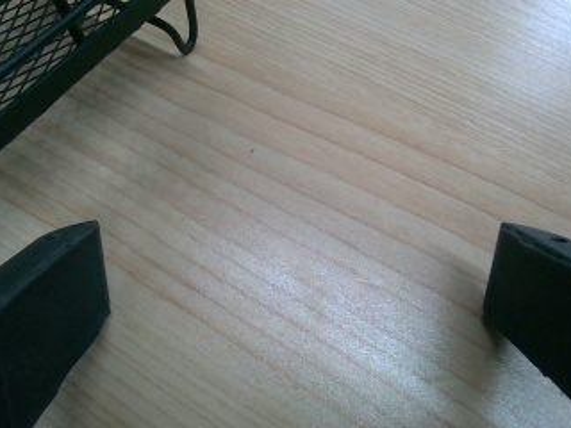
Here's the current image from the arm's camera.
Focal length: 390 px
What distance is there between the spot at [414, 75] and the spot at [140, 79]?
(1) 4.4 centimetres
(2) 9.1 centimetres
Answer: 2
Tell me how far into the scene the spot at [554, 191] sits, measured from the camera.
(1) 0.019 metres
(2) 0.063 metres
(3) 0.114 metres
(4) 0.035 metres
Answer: 3
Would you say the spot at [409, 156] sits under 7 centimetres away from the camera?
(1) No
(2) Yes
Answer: 1
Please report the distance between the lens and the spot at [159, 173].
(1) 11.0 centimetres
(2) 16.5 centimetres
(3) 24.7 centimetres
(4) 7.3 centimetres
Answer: 1
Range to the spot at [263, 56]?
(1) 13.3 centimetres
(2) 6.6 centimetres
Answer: 1
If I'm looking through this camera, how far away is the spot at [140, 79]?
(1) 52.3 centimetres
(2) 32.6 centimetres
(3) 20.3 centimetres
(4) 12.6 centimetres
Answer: 4
